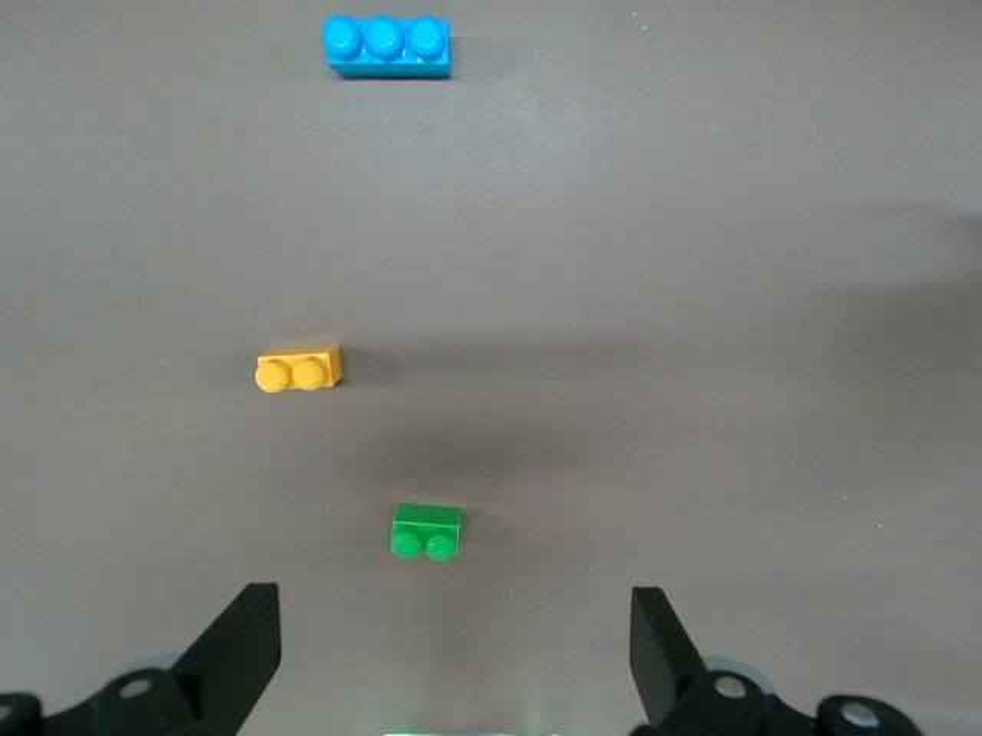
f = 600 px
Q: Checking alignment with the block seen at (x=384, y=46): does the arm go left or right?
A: Left.
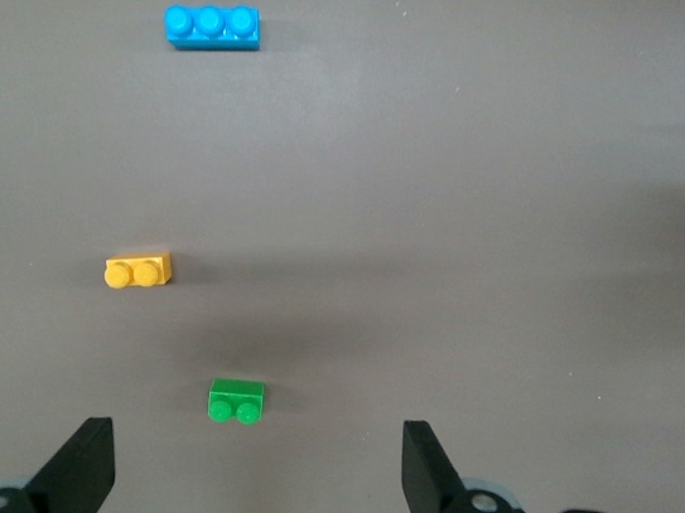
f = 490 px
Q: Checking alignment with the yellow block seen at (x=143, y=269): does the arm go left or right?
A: Left.
